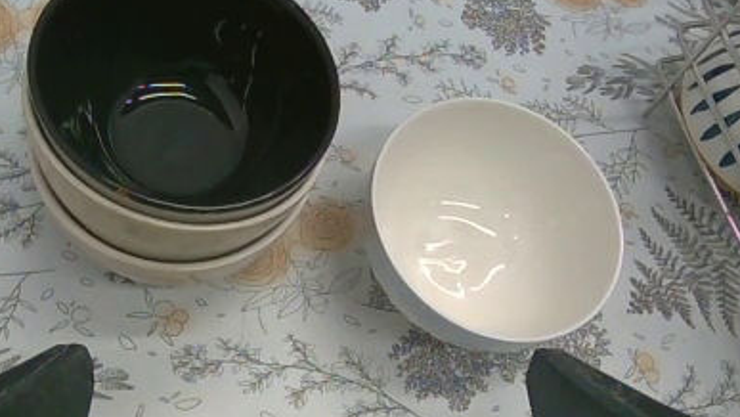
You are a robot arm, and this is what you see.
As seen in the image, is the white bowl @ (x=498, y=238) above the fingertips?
Yes.

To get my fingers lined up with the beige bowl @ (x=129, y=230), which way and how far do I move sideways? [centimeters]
left: 6.5

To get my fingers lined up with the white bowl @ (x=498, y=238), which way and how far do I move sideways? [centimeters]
right: 8.9

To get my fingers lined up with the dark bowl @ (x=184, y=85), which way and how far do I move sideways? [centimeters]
left: 5.5

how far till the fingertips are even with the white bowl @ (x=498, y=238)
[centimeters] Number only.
16.7

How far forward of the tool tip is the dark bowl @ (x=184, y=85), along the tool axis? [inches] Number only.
7.1

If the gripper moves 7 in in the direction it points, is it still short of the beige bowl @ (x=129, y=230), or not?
No.

